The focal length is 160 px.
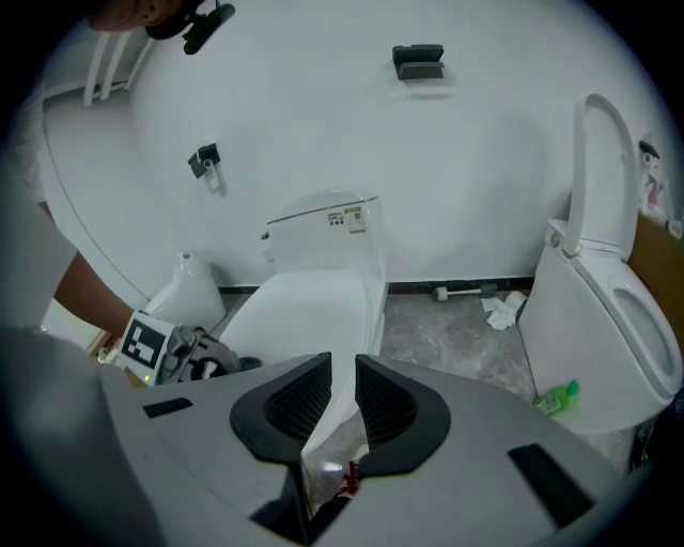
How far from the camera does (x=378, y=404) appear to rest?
0.075 m

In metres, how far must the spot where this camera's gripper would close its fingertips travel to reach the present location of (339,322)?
0.202

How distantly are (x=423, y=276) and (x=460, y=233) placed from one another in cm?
29.0

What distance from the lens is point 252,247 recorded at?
0.998 metres

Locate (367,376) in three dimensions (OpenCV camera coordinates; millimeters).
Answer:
(14, 61, 88)

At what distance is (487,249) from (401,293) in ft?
1.715

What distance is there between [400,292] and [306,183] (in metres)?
0.769

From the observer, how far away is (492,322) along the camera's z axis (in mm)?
609

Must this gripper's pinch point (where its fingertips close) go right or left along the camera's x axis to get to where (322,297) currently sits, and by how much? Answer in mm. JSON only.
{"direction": "left", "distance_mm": 43}

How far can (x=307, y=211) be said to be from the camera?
460 millimetres

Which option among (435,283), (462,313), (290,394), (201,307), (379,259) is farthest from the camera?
(201,307)

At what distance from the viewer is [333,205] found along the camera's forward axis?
1.412 feet

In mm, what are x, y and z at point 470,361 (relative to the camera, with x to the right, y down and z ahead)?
(524, 354, 519)

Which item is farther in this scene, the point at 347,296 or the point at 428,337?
the point at 428,337

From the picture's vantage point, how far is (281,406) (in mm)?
62

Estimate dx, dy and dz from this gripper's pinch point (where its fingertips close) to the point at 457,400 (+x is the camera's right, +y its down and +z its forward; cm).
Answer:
(5.4, -0.2, -5.9)

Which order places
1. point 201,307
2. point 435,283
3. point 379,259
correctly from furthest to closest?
point 201,307 > point 435,283 > point 379,259

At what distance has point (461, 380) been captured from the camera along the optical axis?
0.199 ft

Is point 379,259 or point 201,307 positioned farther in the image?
point 201,307

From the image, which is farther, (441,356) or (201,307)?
(201,307)

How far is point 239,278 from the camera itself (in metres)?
1.246

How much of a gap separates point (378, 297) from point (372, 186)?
482 mm

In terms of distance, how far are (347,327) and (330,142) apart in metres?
0.694

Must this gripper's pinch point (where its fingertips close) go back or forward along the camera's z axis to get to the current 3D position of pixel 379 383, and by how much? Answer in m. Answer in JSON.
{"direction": "back", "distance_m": 0.030}

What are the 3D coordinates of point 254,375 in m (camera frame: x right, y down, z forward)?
(-0.047, 0.053, 0.071)

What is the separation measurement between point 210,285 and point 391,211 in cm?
133.5

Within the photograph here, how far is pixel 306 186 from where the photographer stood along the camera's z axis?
26.94 inches
